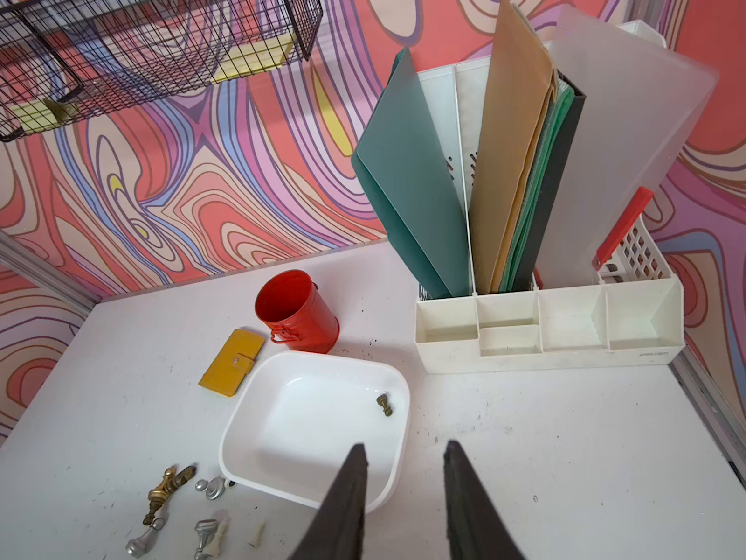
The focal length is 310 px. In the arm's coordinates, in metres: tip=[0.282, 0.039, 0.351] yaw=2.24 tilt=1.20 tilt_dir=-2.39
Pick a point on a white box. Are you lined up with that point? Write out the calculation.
White box: pixel (310, 427)
Going straight down, the gripper lands at: (467, 545)
Offset right in the picture ≈ -0.219 m
Offset up in the picture ≈ 0.129 m
Picture right, in the arm's axes = (cos(yaw), sin(yaw)) = (cos(2.24), sin(2.24)) = (-0.620, 0.784)
Picture up, in the arm's axes = (-sin(yaw), cos(yaw)) = (-0.784, -0.620)
Move = offset right × picture right + offset up × picture up = -0.219 × (-0.620, 0.784) + 0.129 × (-0.784, -0.620) = (0.035, -0.252) m
New position = tip + move = (0.282, 0.039) + (0.035, -0.252) = (0.317, -0.213) m
Distance to move = √(0.035² + (-0.252)²) = 0.254 m
Lined up (within 0.02 m)? 0.254 ≥ 0.02, so no
